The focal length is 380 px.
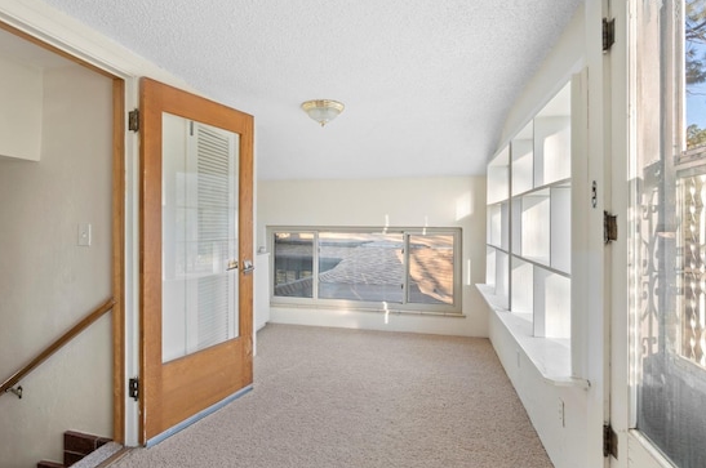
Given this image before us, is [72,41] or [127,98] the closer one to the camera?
[72,41]

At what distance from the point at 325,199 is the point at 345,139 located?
1.21 metres

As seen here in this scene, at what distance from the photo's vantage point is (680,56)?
108 cm

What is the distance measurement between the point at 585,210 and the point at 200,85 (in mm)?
2243

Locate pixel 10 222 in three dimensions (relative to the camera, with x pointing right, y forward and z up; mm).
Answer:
(-2069, 2231, 72)

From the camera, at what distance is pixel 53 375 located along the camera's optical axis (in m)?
2.16

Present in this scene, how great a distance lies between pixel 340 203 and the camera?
448 centimetres

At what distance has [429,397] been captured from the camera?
2.66m

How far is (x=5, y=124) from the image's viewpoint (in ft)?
6.67

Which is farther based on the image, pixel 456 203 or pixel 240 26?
pixel 456 203

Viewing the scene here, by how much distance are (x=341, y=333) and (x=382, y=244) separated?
113cm

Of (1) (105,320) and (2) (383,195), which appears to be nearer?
(1) (105,320)

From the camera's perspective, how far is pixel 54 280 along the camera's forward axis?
2144mm

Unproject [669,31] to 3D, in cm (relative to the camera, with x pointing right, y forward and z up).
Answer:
(91, 113, 59)

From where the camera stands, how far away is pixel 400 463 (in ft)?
6.31

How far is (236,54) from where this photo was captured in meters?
2.00

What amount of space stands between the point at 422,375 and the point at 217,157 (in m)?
2.24

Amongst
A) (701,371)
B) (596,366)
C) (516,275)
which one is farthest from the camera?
(516,275)

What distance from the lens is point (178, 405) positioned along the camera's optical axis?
218cm

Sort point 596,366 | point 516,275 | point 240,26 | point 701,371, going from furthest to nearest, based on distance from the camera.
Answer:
point 516,275, point 240,26, point 596,366, point 701,371

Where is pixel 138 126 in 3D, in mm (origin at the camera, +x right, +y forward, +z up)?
(-1138, 1973, 570)

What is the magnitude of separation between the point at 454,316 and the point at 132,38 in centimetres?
372

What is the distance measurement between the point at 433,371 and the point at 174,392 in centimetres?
194
